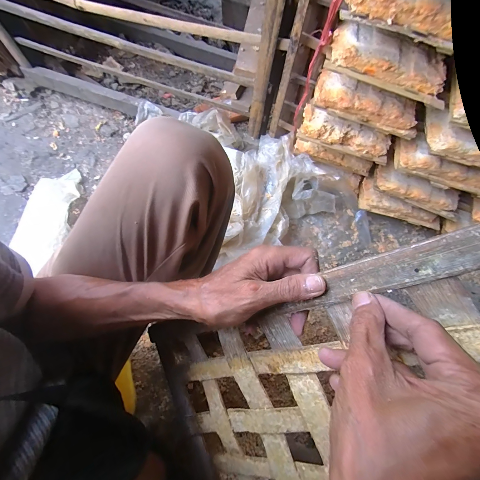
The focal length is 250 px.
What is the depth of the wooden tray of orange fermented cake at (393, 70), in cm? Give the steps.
Edge pixels: (332, 37), (446, 79)
True span ≈ 22.9 cm
Apparent span = sqrt((446 - 332)^2 + (79 - 37)^2) = 121 px
Depth = focal length * true span / apparent span = 250 * 22.9 / 121 = 47.3 cm
